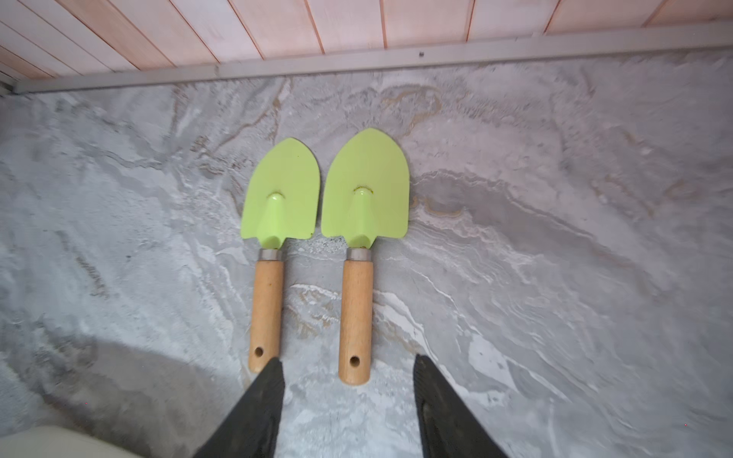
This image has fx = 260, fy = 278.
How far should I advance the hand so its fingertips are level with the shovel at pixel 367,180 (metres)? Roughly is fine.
0.13 m.
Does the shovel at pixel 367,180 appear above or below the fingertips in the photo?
Above.
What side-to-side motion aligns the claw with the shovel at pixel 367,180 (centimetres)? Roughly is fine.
Right by 1 cm.
